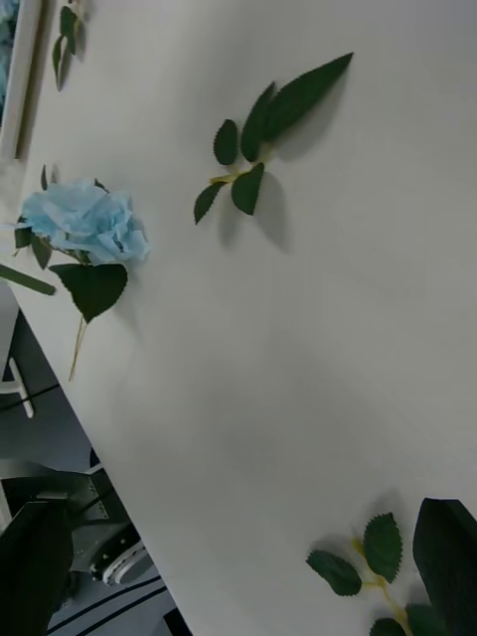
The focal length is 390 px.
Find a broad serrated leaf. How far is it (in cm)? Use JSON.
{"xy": [295, 100], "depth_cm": 27.6}
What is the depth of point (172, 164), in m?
0.397
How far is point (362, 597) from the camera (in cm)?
25.8
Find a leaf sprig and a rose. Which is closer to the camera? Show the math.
Leaf sprig: at (270, 115), depth ≈ 28.9 cm
Rose: at (83, 215), depth ≈ 42.3 cm
Depths: 28.9 < 42.3
Closer: leaf sprig
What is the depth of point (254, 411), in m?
0.323
